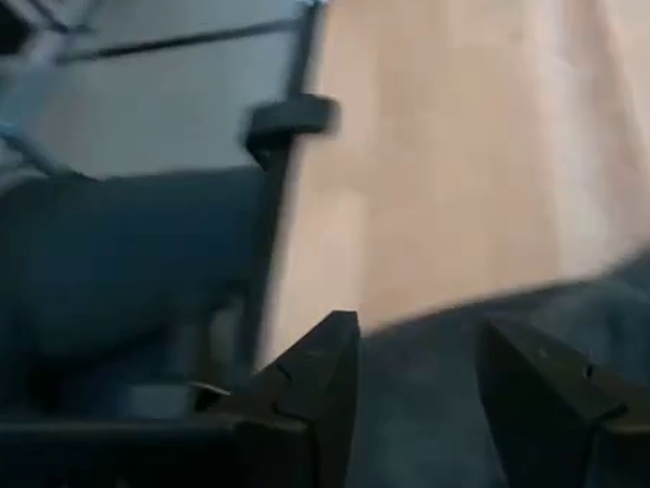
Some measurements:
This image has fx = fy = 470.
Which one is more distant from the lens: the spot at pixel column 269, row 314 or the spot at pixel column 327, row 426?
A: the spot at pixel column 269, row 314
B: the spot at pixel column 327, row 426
A
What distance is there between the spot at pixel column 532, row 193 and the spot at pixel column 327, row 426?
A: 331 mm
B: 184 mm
B
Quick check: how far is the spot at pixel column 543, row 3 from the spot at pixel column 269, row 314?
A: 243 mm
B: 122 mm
A
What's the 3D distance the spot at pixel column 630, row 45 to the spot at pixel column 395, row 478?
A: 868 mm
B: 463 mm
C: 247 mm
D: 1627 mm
C
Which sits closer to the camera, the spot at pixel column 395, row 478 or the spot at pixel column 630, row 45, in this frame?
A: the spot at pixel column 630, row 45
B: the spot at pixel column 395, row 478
B
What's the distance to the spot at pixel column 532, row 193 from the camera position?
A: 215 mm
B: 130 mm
A
